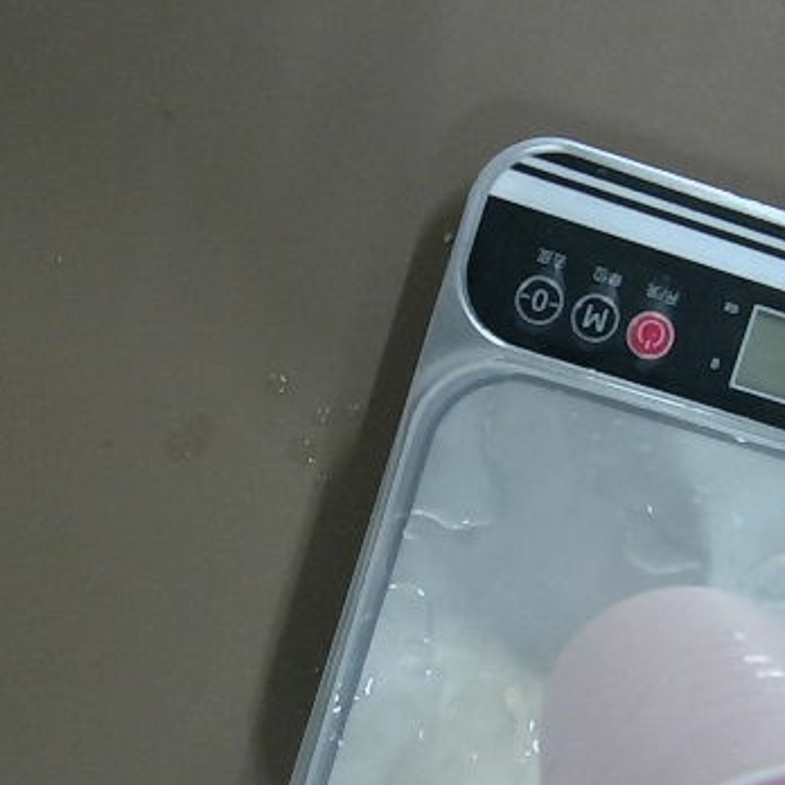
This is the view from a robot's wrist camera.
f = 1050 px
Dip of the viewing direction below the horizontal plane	84 deg
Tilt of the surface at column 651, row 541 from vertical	88 deg
